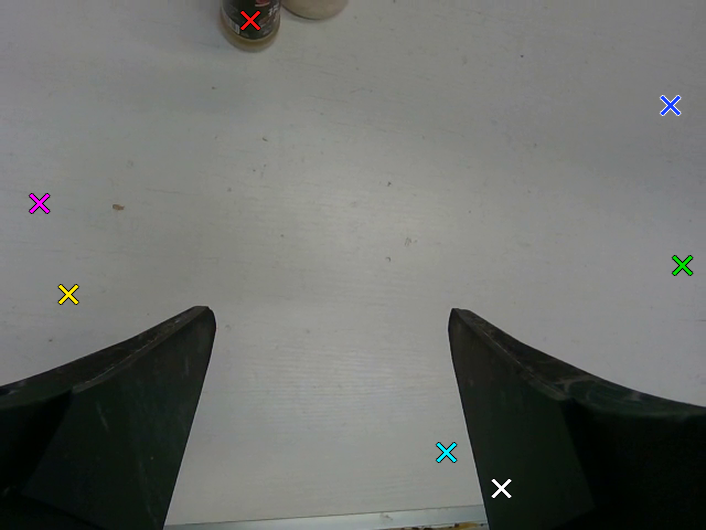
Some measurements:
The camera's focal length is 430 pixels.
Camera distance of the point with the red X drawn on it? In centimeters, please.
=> 26.4
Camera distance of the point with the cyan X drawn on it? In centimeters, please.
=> 33.2
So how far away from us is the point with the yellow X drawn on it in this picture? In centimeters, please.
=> 27.0
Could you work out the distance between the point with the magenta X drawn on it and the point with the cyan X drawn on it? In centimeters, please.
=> 33.0
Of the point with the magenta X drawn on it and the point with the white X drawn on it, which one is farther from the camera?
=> point with the magenta X drawn on it
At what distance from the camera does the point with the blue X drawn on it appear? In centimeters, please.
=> 38.7
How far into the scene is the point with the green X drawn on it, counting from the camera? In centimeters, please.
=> 38.9
